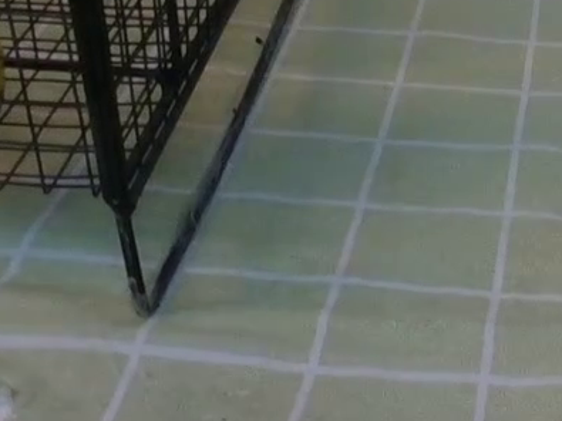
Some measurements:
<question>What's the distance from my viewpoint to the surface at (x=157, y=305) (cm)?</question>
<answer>39.4 centimeters.</answer>
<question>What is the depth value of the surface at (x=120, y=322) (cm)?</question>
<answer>38.9 centimeters.</answer>
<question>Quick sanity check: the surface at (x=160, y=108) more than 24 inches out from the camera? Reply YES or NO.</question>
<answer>NO.</answer>
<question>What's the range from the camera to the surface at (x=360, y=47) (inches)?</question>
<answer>20.3 inches.</answer>
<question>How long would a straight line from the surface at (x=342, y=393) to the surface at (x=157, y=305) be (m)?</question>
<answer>0.067 meters.</answer>
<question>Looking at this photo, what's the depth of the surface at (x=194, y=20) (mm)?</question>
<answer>444 millimeters.</answer>
